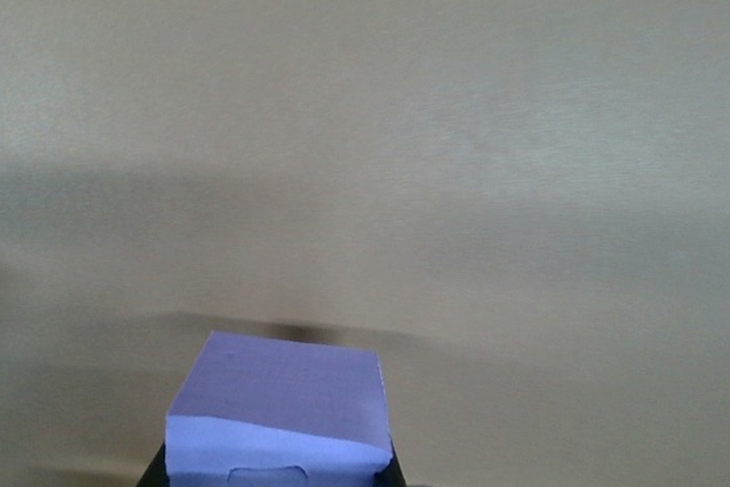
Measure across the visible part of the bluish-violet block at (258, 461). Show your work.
Physical size ≈ 5.6 cm
Opposite edges: (167, 459), (387, 464)
Size in pixels = √((387 − 167)² + (464 − 459)²) = 220 px
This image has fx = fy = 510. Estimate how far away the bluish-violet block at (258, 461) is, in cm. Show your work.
Distance = focal length × physical size / size in pixels = 510 × 5.6 / 220 = 13.0 cm
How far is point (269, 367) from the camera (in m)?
0.158
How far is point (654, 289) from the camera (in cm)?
22.0
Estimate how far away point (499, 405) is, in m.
0.230
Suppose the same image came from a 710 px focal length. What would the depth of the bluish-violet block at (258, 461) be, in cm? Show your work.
Distance = focal length × physical size / size in pixels = 710 × 5.6 / 220 = 18.1 cm
